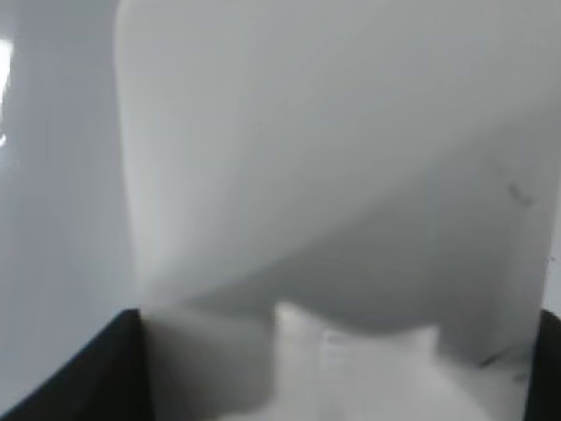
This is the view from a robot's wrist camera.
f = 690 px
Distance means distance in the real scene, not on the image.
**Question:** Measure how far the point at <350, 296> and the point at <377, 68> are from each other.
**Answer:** About 3.4cm

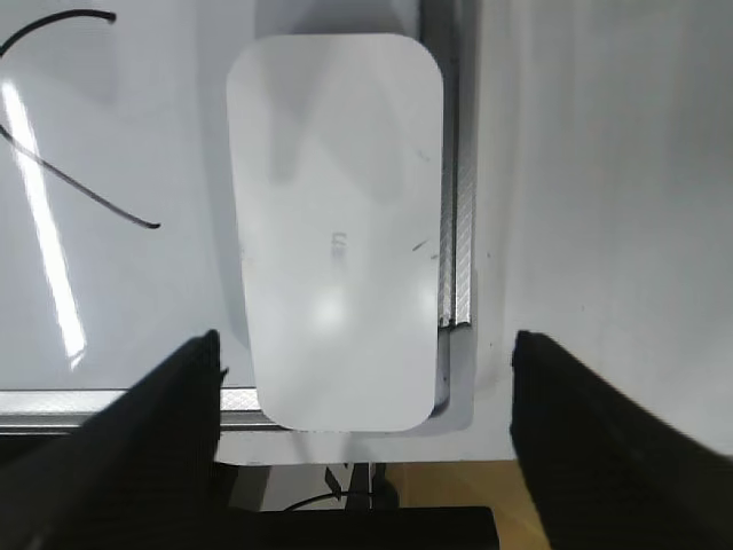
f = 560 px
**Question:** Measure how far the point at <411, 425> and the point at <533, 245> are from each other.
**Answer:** About 7.9cm

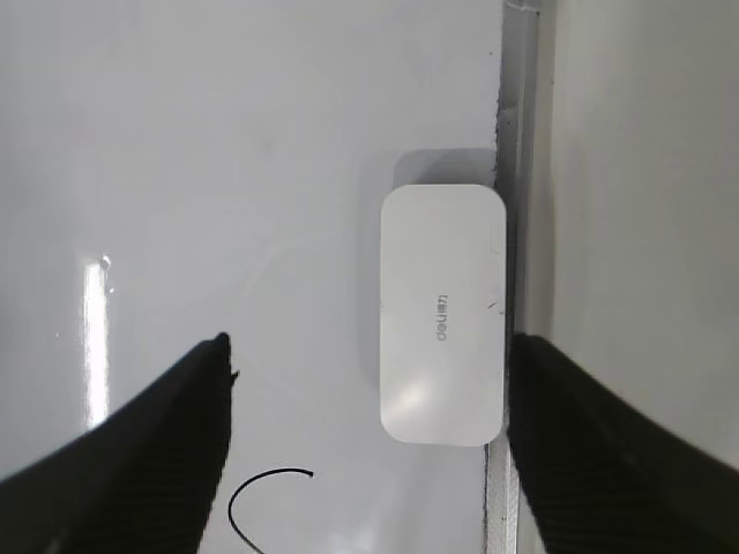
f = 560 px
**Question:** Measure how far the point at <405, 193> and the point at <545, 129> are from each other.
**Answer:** About 8.3cm

